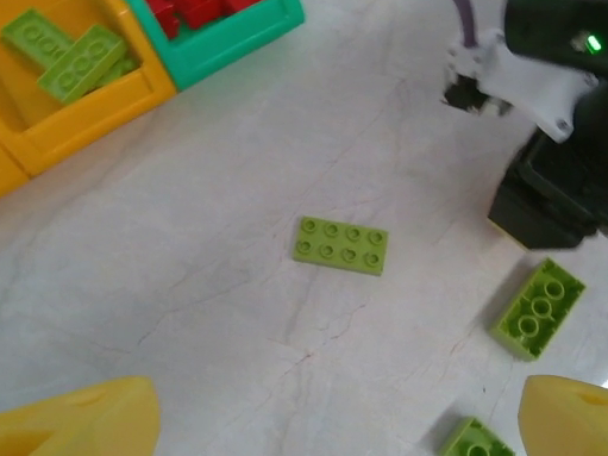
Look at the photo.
Which horizontal direction must the long brick seen at column 537, row 307 itself travel to be centred in the picture? Left.
Is a gripper opening of 79 mm too small to fit around the flat eight-stud plate seen at column 340, row 247? No.
On screen, must the flat eight-stud plate seen at column 340, row 247 move down or up to reach the small brick seen at column 477, row 454? Down.
